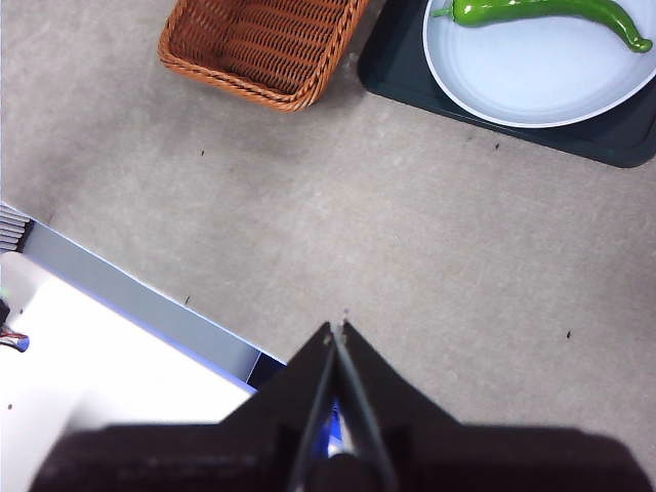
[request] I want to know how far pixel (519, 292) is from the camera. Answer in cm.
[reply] It's 36.7 cm away.
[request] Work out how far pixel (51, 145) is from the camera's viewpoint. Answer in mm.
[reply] It's roughly 567 mm from the lens.
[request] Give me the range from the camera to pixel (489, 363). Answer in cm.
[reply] 36.4 cm, roughly.
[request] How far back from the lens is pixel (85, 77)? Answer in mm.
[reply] I'd estimate 572 mm.
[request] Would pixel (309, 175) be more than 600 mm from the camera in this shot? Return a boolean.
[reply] False
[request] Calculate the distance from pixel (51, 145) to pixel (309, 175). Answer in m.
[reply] Roughly 0.346 m.
